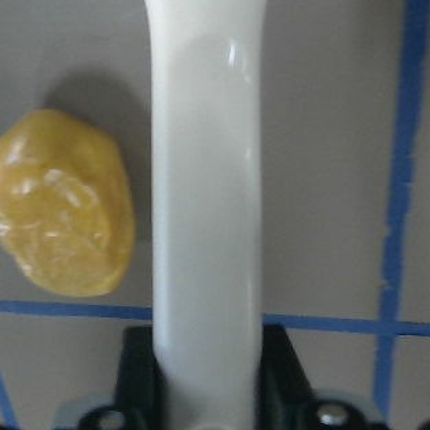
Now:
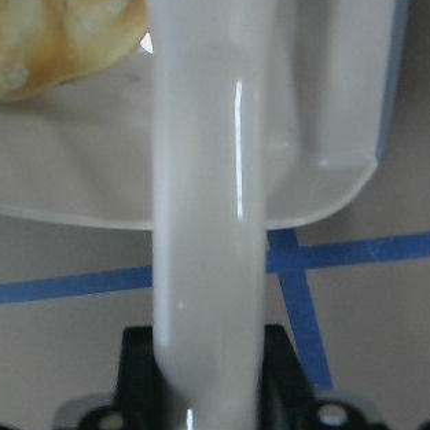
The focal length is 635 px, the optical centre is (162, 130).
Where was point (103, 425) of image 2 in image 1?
on the gripper
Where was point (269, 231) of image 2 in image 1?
out of view
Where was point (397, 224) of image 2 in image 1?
[24, 295]
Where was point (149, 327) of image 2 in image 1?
on the gripper
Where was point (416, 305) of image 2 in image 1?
[41, 338]
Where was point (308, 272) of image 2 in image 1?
out of view
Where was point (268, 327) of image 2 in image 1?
on the gripper
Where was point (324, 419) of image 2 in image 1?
on the gripper
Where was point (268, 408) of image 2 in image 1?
on the gripper
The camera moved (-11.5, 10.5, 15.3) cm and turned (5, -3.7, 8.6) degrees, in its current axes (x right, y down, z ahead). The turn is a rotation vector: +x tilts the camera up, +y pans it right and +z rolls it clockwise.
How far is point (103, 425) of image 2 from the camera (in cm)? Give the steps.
In image 1: it moves with the camera, so can't triangulate
Estimated depth ≈ 11.0 cm
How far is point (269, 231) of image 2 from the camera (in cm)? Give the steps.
In image 1: out of view, so can't triangulate
Estimated depth ≈ 21.7 cm
